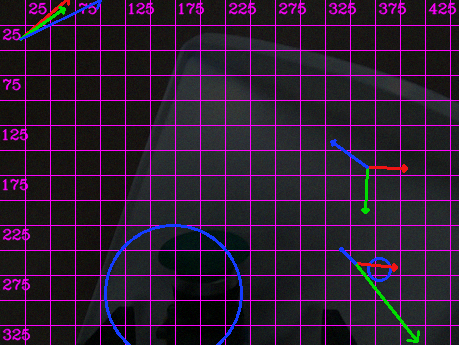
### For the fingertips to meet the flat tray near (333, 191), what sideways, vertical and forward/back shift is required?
To touch the flat tray near (333, 191), the robot must shift its gripper 0.056 m right, 0.063 m up and 0.023 m forward.

